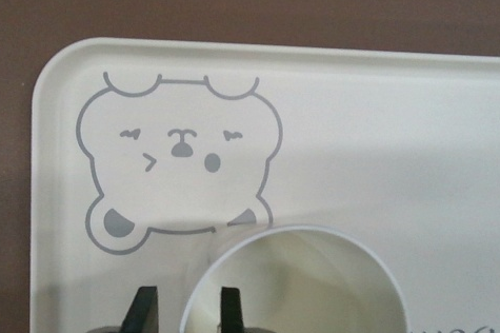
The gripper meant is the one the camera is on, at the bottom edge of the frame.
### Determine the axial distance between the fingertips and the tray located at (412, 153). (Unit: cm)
About 6.4 cm.

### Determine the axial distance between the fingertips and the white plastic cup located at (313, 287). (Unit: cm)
About 3.6 cm.

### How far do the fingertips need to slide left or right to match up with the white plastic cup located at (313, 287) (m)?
0.059 m to the right to line up with the white plastic cup located at (313, 287).

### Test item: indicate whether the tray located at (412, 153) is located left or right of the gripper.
Hmm, right.

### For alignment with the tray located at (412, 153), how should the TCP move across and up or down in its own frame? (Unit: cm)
Aligning the claw with the tray located at (412, 153) in the end effector's frame takes 11.9 cm to the right and 6.7 cm up.

